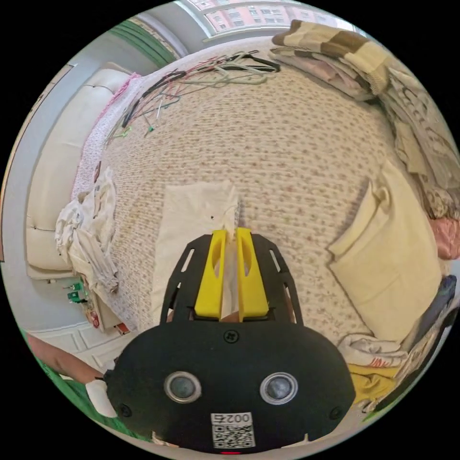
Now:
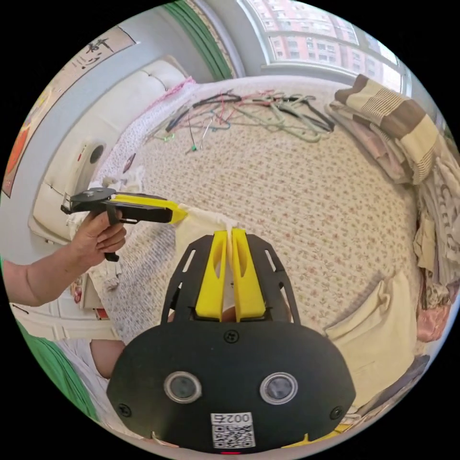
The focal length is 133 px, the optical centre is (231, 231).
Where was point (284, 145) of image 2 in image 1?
[232, 93]
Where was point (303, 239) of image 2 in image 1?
[271, 163]
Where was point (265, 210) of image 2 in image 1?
[226, 150]
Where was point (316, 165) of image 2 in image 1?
[268, 100]
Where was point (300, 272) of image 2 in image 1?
[277, 194]
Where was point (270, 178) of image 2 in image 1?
[225, 123]
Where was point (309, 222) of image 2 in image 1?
[273, 146]
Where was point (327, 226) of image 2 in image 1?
[293, 145]
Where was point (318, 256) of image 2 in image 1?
[292, 174]
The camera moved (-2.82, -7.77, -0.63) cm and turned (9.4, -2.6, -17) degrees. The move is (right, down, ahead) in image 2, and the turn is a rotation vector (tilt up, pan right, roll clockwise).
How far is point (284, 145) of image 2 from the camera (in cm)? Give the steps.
Same point in image 1: (232, 93)
Lens distortion: too large to triangulate
Estimated depth ≈ 32.7 cm
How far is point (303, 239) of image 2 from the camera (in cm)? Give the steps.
Same point in image 1: (271, 163)
Lens distortion: too large to triangulate
Estimated depth ≈ 24.5 cm
